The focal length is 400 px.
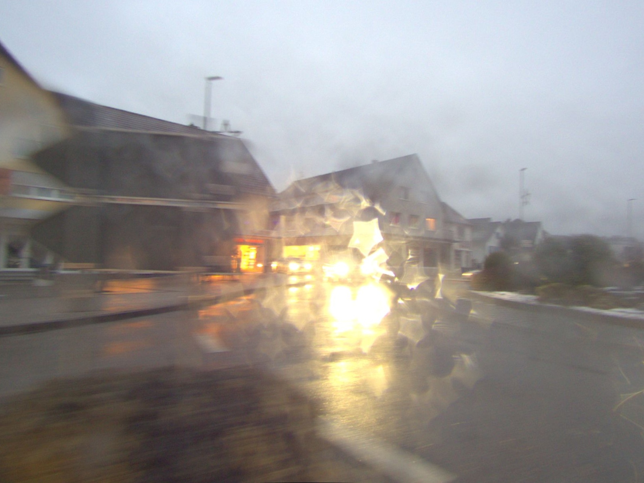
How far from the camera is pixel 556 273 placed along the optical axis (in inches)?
468

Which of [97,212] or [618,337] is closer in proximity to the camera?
[97,212]

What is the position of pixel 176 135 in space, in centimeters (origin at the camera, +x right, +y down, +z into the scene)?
(-101, -71, 272)

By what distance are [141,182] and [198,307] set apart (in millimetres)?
7343

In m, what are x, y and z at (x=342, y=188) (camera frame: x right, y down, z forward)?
(2.33, -5.68, 44.67)

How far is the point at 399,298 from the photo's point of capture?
39.3ft

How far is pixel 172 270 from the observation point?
2.60 meters

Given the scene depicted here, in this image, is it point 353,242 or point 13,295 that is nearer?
point 13,295

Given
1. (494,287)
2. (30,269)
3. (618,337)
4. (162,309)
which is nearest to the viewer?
(30,269)

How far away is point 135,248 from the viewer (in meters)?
2.66

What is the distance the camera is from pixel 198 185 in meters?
2.69

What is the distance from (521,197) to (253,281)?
865 inches

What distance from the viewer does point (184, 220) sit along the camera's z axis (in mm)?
2683

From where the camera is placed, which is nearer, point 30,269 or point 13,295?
point 30,269

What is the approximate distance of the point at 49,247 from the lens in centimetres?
256

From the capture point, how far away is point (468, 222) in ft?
174

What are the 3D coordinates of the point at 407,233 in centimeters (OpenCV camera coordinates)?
(869, -76, 4080)

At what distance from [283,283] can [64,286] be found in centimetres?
1655

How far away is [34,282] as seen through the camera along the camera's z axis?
8.00 ft

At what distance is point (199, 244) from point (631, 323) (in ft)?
30.0

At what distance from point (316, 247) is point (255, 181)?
18.0 metres

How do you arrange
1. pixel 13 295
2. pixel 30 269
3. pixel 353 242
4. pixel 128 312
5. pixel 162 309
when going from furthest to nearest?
pixel 353 242
pixel 13 295
pixel 162 309
pixel 128 312
pixel 30 269

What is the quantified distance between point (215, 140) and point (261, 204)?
2952cm
